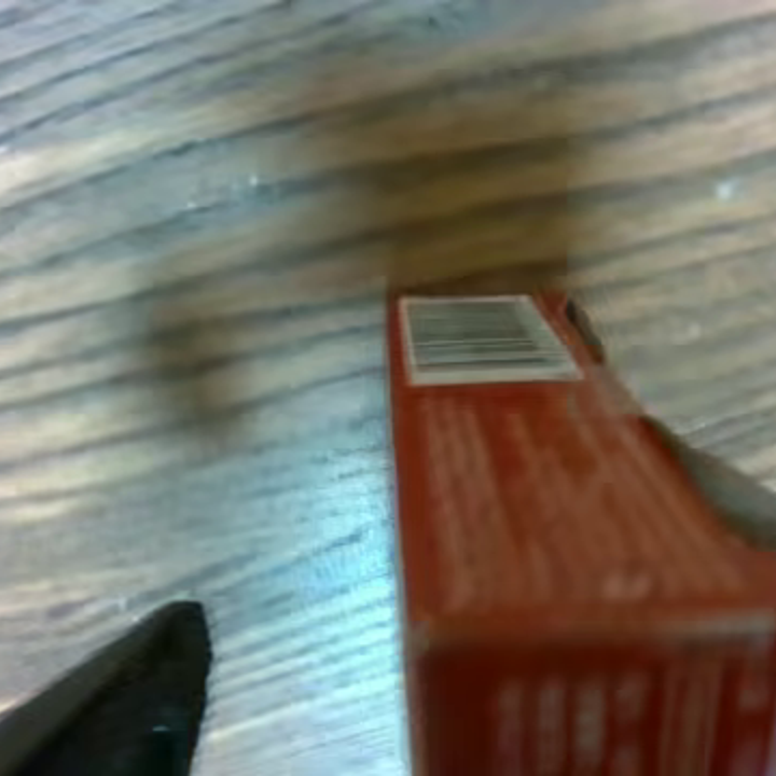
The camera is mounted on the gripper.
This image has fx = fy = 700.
Which direction along each gripper axis, and how far, to get the fingertips on the red box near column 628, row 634?
A. right: 1 cm / up: 4 cm / back: 4 cm B. right: 1 cm / down: 4 cm / back: 4 cm
Answer: A
